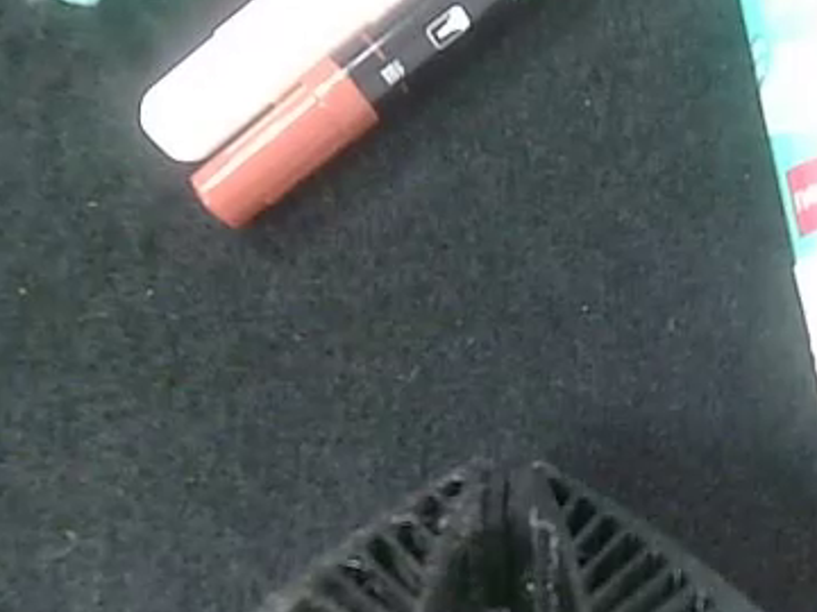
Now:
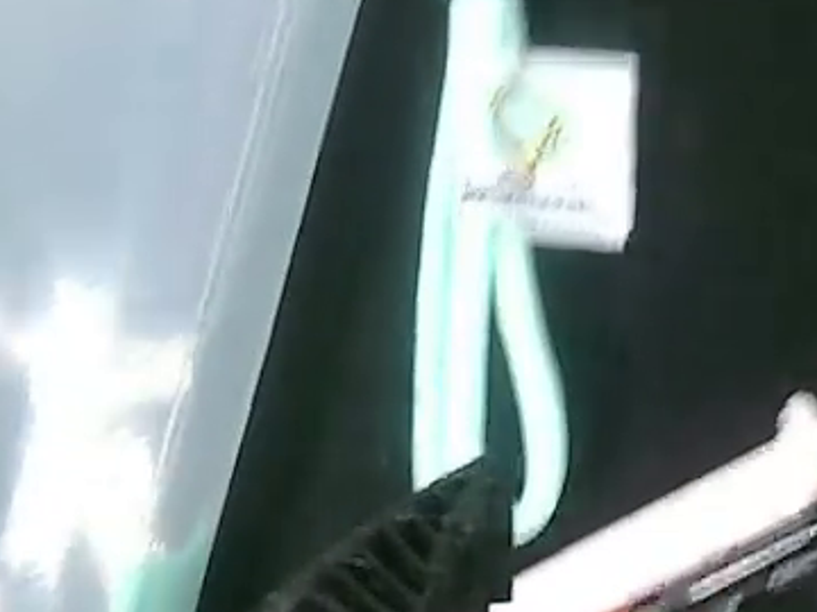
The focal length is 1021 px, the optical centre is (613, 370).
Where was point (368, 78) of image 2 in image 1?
out of view
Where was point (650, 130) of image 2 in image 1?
out of view
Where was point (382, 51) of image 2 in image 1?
out of view
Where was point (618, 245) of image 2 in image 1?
out of view
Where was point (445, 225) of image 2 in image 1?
out of view
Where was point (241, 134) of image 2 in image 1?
out of view
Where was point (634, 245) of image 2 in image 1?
out of view
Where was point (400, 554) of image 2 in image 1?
on the gripper
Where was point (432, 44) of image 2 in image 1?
out of view
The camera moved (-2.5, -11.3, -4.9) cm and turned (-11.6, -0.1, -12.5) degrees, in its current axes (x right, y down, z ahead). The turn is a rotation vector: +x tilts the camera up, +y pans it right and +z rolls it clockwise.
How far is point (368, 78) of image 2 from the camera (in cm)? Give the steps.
Match in image 1: out of view, so can't triangulate
Estimated depth ≈ 17.2 cm
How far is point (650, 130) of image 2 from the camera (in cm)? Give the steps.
Match in image 1: out of view, so can't triangulate
Estimated depth ≈ 17.3 cm
